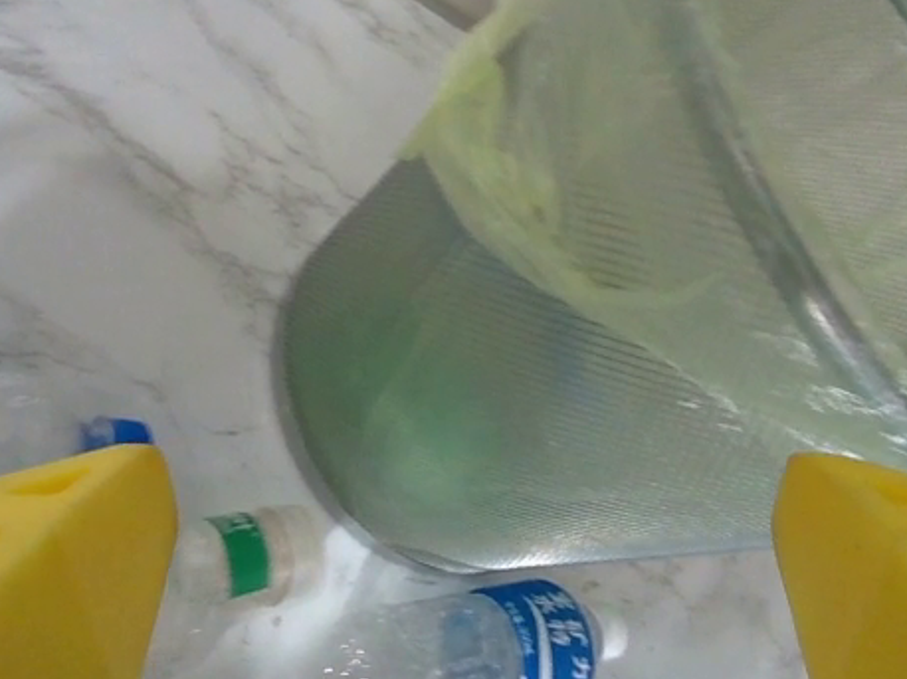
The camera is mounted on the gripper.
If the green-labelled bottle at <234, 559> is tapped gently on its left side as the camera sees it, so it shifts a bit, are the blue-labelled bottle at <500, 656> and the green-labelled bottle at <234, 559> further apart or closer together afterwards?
Closer together.
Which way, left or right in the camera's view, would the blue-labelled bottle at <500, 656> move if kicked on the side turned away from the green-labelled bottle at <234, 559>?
Left.
